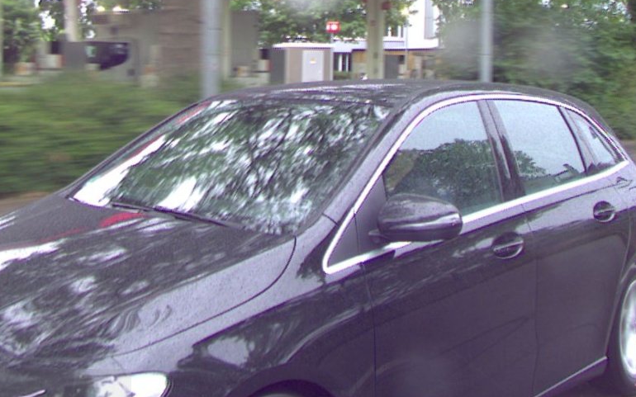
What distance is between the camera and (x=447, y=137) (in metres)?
3.83

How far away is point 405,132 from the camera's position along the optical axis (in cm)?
318

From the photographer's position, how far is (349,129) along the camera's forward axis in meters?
4.45

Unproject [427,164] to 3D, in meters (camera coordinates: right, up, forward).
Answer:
(0.48, 0.16, 3.89)

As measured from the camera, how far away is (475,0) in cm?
2057

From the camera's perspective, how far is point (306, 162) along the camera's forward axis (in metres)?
4.81

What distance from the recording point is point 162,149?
3934mm

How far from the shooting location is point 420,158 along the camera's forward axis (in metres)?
3.91

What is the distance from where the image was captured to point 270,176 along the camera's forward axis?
15.0 feet

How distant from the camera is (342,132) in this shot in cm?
452
